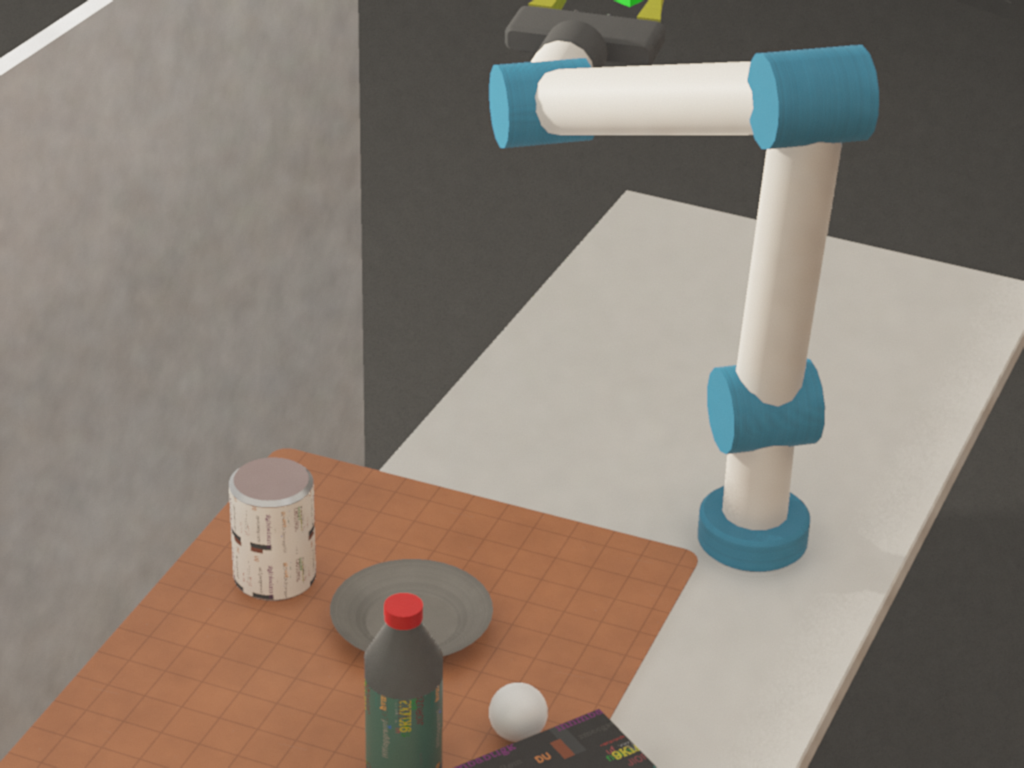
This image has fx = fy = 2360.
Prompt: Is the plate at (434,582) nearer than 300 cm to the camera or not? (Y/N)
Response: Y

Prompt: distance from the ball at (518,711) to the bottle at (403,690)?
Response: That's roughly 13 cm.

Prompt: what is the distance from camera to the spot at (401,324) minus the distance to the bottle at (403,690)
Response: by 192 cm

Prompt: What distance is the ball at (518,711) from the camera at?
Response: About 192 cm.

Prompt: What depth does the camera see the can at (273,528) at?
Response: About 206 cm.

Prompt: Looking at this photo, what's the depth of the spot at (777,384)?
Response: 206 cm from the camera.

